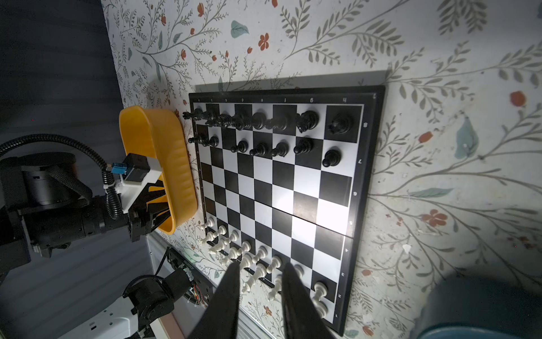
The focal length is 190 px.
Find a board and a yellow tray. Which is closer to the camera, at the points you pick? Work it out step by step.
Board: pixel (292, 204), depth: about 24.0 cm
Yellow tray: pixel (151, 128), depth: about 32.4 cm
Comparison: 24.0 < 32.4
Closer: board
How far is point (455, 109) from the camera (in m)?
0.14
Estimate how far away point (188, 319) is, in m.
0.65
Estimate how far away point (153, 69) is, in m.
0.40
